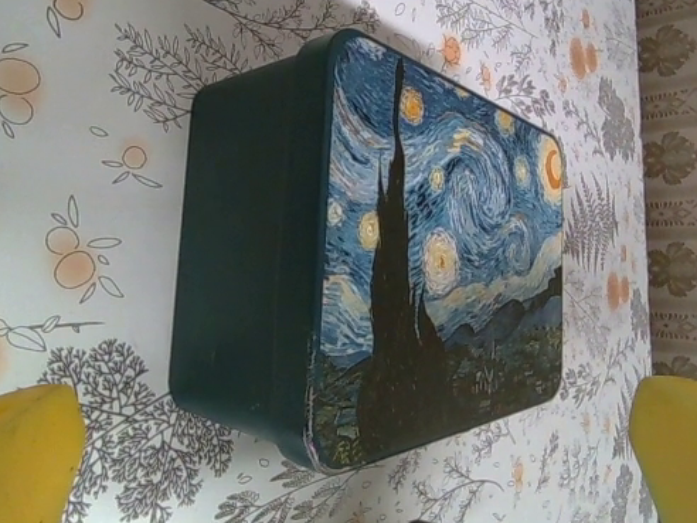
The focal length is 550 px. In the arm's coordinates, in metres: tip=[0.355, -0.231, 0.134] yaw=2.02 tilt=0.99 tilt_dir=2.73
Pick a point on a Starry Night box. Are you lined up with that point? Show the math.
Starry Night box: at (441, 245)
Where the gripper would land, going straight down: (68, 348)
Offset right in the picture ≈ 0.094 m
Offset up in the picture ≈ 0.032 m
Picture right, in the arm's axes = (cos(yaw), sin(yaw)) = (cos(2.02), sin(2.02)) = (-0.434, 0.901)
Picture up, in the arm's axes = (-sin(yaw), cos(yaw)) = (-0.901, -0.434)
Move = offset right × picture right + offset up × picture up = 0.094 × (-0.434, 0.901) + 0.032 × (-0.901, -0.434) = (-0.070, 0.071) m
Goal = tip + move = (0.355, -0.231) + (-0.070, 0.071) = (0.285, -0.160) m
Length of the move = √((-0.070)² + 0.071²) = 0.100 m
Lined up (within 0.02 m)? 0.100 ≥ 0.02, so no
